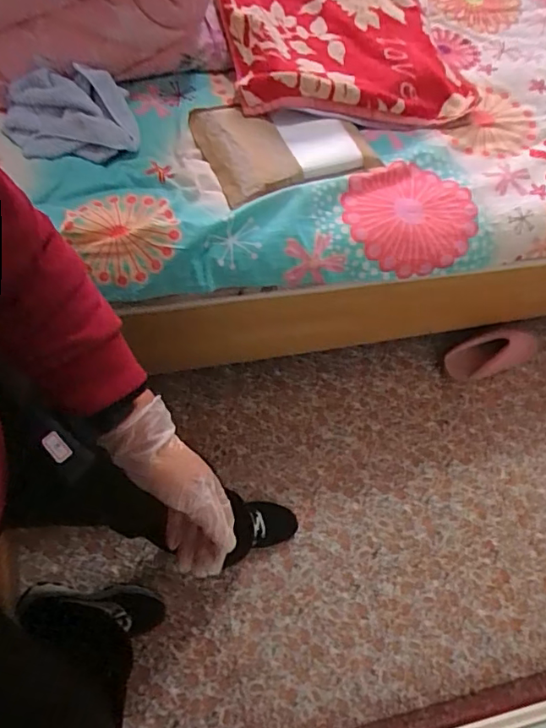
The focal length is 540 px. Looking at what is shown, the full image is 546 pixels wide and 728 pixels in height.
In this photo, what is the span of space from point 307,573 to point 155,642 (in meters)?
0.301

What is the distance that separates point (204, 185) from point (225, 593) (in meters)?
0.727

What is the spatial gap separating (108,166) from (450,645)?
101.6 centimetres

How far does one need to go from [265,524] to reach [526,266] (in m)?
0.659

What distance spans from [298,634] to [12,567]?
20.36 inches

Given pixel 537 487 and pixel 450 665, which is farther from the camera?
pixel 537 487

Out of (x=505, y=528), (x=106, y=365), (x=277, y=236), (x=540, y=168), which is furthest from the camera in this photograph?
(x=505, y=528)

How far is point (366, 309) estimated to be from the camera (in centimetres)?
100.7

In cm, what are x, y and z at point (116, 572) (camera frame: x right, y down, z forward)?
(-29.4, 39.0, 101.2)

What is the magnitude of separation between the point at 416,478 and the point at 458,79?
773mm

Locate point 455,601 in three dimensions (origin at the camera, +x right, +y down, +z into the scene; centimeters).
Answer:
(35.4, 46.1, 103.8)

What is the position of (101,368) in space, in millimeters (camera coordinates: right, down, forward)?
(-136, 4, 428)

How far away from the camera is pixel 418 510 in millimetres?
1112

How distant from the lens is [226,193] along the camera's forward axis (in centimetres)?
79.0

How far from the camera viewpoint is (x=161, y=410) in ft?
1.529

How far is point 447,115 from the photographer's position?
918mm

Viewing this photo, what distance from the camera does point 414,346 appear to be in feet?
4.121

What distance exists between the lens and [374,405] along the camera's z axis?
1206 millimetres

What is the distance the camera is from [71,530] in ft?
3.331

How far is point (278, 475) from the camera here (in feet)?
3.665

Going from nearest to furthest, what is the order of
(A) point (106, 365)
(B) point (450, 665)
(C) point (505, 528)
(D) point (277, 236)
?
(A) point (106, 365) → (D) point (277, 236) → (B) point (450, 665) → (C) point (505, 528)

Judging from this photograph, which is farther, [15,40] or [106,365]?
[15,40]

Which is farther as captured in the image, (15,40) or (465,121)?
(465,121)
